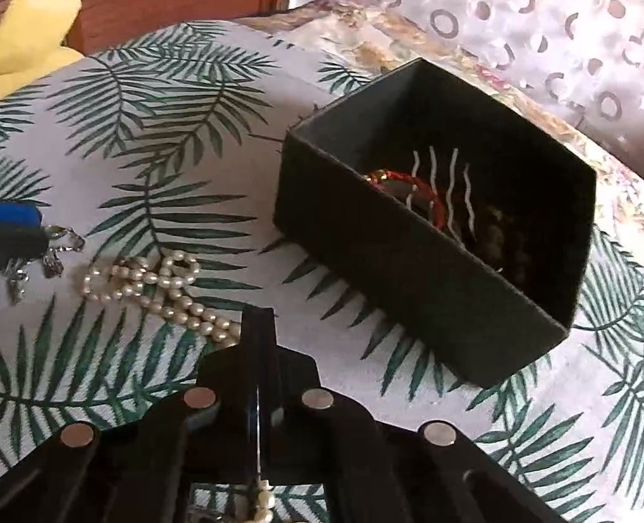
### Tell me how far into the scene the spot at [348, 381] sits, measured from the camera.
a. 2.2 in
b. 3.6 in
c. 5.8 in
c

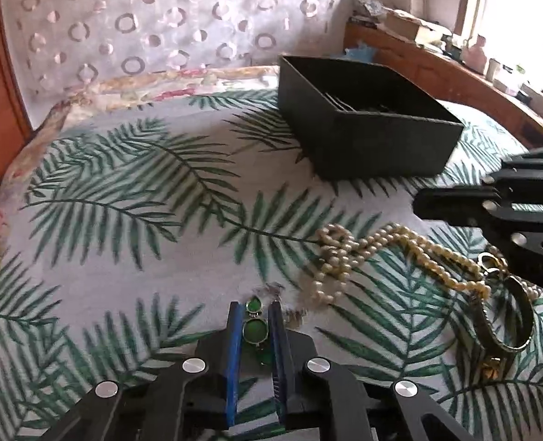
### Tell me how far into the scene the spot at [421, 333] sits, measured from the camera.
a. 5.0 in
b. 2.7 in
a

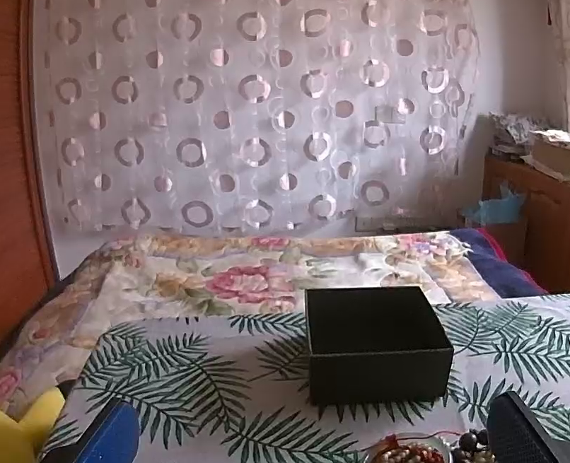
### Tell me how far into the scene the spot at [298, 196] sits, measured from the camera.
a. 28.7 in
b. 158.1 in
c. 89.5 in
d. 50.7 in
c

